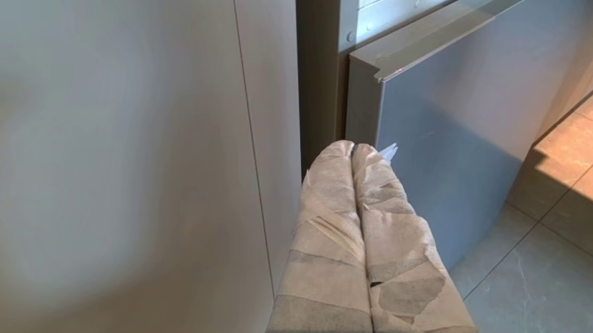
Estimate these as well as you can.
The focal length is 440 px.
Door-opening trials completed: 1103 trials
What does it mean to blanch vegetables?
Boil briefly, then chill in ice water
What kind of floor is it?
The floor is covered in large tiles.
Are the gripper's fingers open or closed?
Closed, or nearly so
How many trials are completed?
1103 trials have been completed.
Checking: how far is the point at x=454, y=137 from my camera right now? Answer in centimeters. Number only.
63.6
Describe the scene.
A gripper with two fingers wrapped in worn, pale tape reaches toward a grey panel that is swung or pulled outward. A large, smooth grey surface fills the left side. Sunlight falls on part of the tiled floor at the right.
